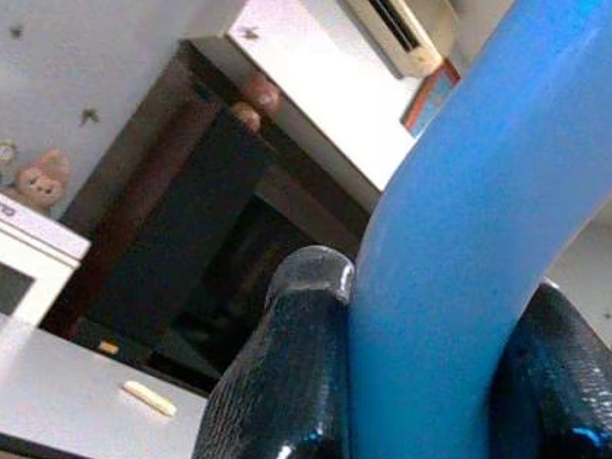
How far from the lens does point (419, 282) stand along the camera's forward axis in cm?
6.6

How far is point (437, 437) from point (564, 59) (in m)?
0.046

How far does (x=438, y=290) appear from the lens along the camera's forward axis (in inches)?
2.56

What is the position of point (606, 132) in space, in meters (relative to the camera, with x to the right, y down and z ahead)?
(0.032, -0.010, 0.061)

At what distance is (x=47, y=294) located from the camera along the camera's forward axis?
4.271 ft

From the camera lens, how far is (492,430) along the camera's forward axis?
0.237ft

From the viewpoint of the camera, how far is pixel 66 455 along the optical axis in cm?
79.3

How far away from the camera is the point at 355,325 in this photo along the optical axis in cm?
7.1

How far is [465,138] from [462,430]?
0.117ft

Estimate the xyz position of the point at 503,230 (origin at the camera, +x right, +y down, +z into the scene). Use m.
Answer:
(0.021, 0.000, 0.062)

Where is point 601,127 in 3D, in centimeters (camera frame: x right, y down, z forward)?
(3.2, -1.1, 6.0)

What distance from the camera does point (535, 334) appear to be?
0.067 m

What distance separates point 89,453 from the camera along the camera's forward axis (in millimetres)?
815

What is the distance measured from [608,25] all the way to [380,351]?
0.142 ft

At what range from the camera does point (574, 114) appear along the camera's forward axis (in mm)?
60
